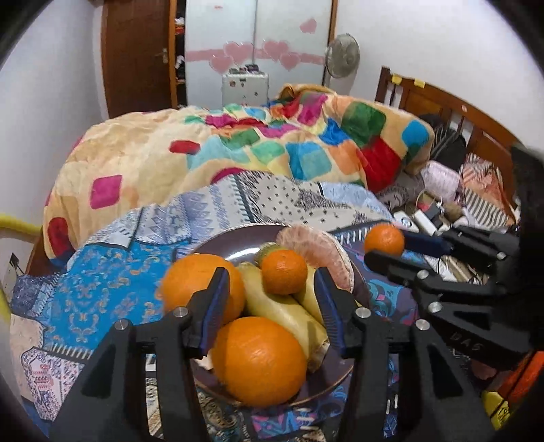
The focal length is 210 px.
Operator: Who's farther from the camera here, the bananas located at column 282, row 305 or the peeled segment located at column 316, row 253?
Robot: the peeled segment
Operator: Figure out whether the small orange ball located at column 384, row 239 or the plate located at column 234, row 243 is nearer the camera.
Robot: the small orange ball
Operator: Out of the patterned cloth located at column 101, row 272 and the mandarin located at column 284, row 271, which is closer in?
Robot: the mandarin
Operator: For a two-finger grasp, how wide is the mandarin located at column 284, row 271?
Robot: 35 millimeters
